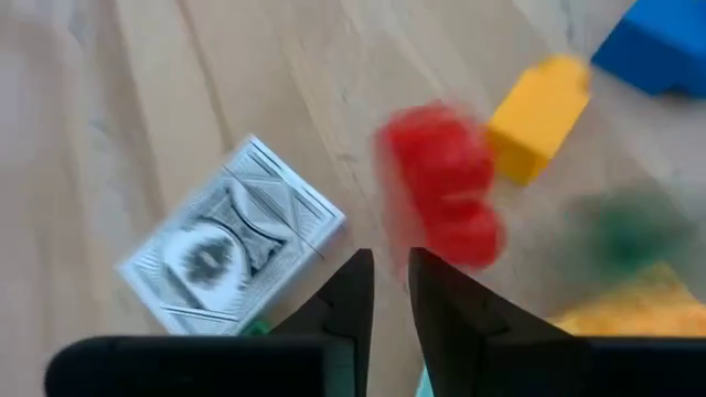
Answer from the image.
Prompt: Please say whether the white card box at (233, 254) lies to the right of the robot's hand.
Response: Nope

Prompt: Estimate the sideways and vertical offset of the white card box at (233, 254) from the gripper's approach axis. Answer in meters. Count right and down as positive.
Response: [-0.066, 0.024]

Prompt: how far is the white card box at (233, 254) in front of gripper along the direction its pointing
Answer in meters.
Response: 0.047

